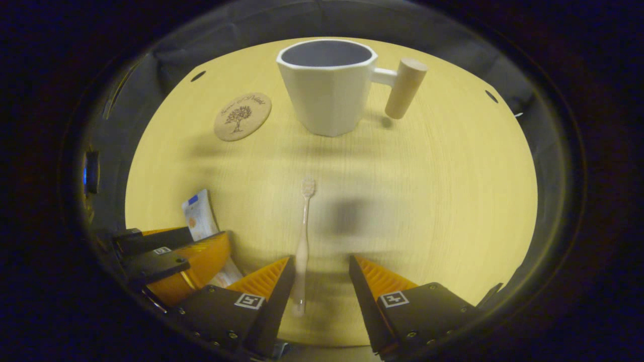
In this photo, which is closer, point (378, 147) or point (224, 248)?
point (224, 248)

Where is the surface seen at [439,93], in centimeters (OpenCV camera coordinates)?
(21.4, -19.0, 19.0)

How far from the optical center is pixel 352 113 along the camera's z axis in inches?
5.63

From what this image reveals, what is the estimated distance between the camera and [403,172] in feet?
0.549

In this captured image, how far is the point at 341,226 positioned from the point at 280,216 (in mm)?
66

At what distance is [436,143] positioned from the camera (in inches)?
6.75

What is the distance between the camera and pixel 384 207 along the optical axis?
16.1 cm

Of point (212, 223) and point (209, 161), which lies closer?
point (212, 223)

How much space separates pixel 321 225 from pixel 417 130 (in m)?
0.181

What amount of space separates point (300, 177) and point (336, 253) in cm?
10.1

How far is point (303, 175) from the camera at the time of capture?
17.5cm

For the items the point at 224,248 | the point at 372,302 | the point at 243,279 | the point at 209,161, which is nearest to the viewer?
the point at 372,302

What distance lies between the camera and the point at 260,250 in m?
0.160

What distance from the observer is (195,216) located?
161mm

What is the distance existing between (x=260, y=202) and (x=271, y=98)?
0.574 ft

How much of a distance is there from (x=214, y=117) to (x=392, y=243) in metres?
0.335

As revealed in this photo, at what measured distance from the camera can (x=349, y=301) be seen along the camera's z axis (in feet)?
0.457

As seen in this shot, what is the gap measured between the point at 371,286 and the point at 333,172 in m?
0.130

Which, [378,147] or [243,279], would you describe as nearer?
[243,279]

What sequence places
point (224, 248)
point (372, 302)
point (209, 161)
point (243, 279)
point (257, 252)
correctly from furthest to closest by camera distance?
point (209, 161) → point (257, 252) → point (224, 248) → point (243, 279) → point (372, 302)

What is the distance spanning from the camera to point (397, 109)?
14.2 cm

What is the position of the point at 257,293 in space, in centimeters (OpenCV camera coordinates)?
(-4.2, 7.9, 7.6)

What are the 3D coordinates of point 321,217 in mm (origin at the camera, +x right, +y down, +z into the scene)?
(-1, 38, 164)
